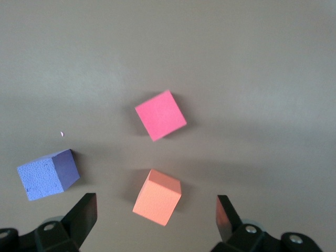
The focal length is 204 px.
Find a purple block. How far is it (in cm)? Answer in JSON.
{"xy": [48, 174], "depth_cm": 32.1}
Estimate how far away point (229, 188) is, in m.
0.388
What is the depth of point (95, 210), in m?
0.148
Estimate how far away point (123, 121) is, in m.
0.372
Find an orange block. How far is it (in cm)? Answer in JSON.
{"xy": [157, 198], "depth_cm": 32.5}
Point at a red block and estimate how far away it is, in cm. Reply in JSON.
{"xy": [160, 115], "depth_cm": 31.1}
